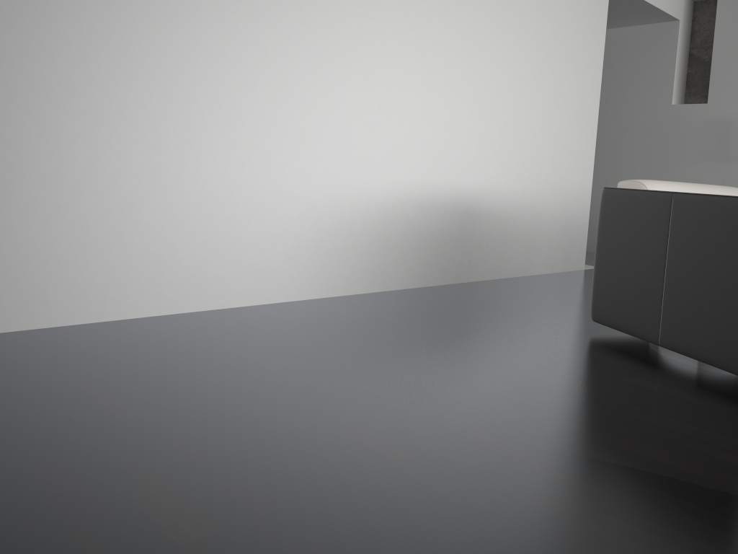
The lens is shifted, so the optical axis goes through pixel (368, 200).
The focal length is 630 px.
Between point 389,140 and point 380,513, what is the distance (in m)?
2.39

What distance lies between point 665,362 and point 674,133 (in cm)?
406

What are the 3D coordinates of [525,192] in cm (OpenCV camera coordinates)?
(107, -5, 437)

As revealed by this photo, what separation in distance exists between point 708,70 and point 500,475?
5.72m

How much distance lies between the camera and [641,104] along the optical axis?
20.2ft

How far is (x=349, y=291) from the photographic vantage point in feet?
10.9

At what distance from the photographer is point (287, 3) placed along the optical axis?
2.90 metres

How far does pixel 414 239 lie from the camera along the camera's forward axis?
3.63m

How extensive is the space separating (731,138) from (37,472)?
5.87m

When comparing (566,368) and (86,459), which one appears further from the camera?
(566,368)

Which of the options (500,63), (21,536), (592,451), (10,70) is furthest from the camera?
(500,63)

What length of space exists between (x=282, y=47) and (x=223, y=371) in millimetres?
1545

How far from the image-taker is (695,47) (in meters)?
6.07

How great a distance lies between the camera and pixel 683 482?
1.44 meters

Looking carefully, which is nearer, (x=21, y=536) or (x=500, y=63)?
(x=21, y=536)

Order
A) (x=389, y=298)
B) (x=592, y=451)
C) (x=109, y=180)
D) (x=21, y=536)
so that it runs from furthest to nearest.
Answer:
(x=389, y=298) → (x=109, y=180) → (x=592, y=451) → (x=21, y=536)

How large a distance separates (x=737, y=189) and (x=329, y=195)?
6.22ft

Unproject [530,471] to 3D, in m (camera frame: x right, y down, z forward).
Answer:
(0.37, 0.61, 1.44)

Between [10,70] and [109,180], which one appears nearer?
[10,70]

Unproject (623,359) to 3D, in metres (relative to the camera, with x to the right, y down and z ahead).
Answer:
(0.98, 0.61, 2.45)

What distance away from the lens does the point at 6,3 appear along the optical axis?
6.98ft

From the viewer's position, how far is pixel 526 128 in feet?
14.1

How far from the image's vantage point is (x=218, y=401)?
1.72m
